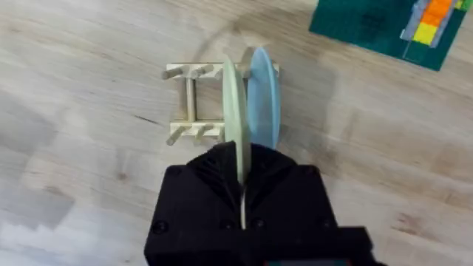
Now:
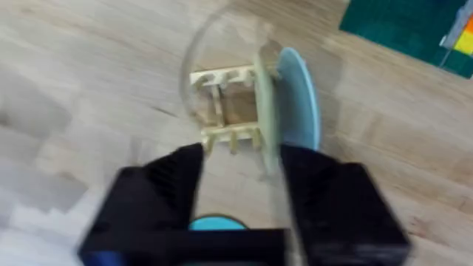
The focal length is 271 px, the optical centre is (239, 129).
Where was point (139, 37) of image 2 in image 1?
[120, 49]
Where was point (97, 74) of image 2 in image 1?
[81, 87]
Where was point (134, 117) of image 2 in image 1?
[118, 127]
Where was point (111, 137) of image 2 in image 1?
[97, 148]
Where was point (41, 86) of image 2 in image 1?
[27, 102]
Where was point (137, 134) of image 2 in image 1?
[121, 144]
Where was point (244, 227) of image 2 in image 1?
hidden
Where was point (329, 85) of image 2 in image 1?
[305, 85]
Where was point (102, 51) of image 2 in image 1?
[85, 64]
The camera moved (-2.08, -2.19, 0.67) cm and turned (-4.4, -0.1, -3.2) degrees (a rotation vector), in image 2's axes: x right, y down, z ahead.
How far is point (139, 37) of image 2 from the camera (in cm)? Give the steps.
Match in image 1: (120, 49)
Lens distortion: small
With the camera's turn undone = (120, 49) rotated by (4.4, 0.1, 3.2) degrees = (123, 19)
Parallax in y = 19 - 37 = -18 px
Pixels from centre = 19 - 129 = -110 px
Depth = (focal length · move down - pixels from centre · move ahead) / parallax = (271 · (-2.19) - (-110) · 0.67) / (-18) = (-593.49 - (-73.7)) / (-18) = -519.79 / (-18) = 28.9 cm
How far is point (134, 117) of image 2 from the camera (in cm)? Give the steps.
Match in image 1: (118, 127)
Lens distortion: small
With the camera's turn undone = (118, 127) rotated by (4.4, 0.1, 3.2) degrees = (119, 99)
Parallax in y = 99 - 117 = -18 px
Pixels from centre = 99 - 129 = -30 px
Depth = (focal length · move down - pixels from centre · move ahead) / parallax = (271 · (-2.19) - (-30) · 0.67) / (-18) = (-593.49 - (-20.1)) / (-18) = -573.39 / (-18) = 31.9 cm
